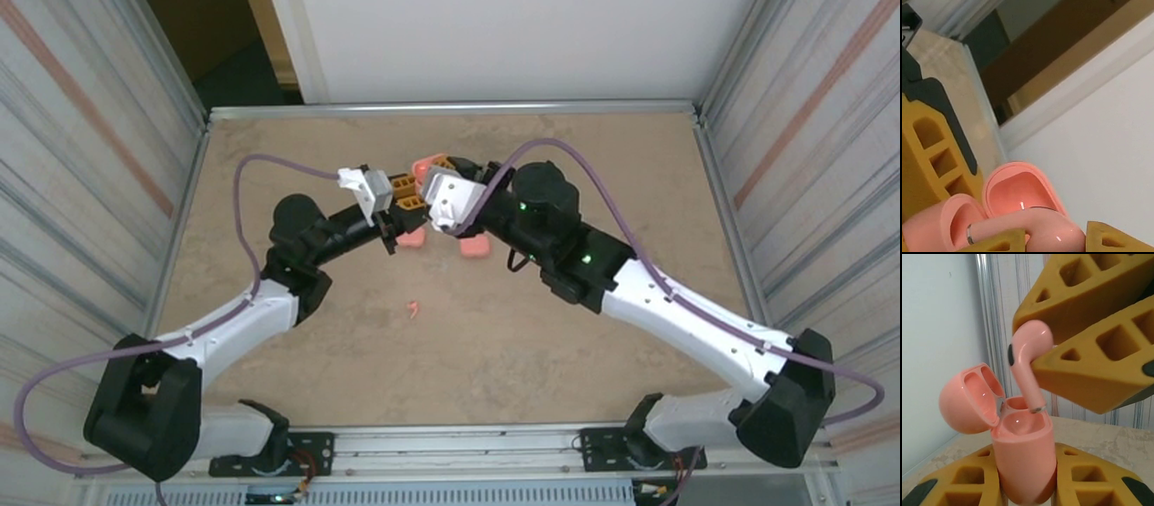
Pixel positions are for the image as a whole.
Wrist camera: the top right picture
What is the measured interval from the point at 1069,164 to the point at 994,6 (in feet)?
1.305

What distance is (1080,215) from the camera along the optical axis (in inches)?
27.66

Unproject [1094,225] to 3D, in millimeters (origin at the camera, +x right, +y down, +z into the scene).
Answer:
(17, 25, 91)

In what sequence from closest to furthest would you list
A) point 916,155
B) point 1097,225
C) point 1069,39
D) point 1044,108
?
1. point 1097,225
2. point 916,155
3. point 1044,108
4. point 1069,39

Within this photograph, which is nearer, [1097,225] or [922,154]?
[1097,225]

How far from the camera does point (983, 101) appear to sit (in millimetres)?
776

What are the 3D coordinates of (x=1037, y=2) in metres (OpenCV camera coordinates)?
(0.083, -0.995, 2.848)

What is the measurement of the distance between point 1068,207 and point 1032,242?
656 mm

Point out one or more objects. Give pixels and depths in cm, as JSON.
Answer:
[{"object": "salmon-pink earbud", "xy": [1054, 246], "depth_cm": 8.4}]

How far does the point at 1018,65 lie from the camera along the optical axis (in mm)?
1910

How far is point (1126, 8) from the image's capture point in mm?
684

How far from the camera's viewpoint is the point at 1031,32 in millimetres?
1893

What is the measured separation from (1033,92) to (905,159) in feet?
2.279

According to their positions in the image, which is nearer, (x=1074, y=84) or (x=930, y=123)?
(x=930, y=123)

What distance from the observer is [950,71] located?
746mm

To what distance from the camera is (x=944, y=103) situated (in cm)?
13.5

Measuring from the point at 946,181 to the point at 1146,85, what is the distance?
58.3 centimetres

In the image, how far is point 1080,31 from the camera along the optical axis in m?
1.731
